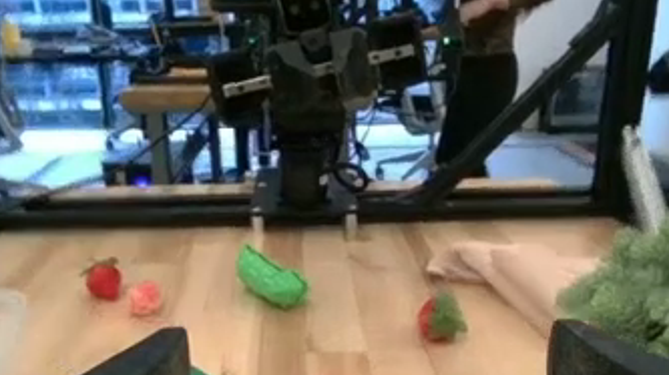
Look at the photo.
[request] Would a 70 centimeters advance of the TCP along its approach vector fall short of the strawberry at (x=440, y=315)? Return JSON.
[reply] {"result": false}
[request] Tell me the sideways offset of the strawberry at (x=440, y=315) relative to the end effector. (in cm) No need to be exact. Return JSON. Use signs: + is right.
[reply] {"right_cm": 9}
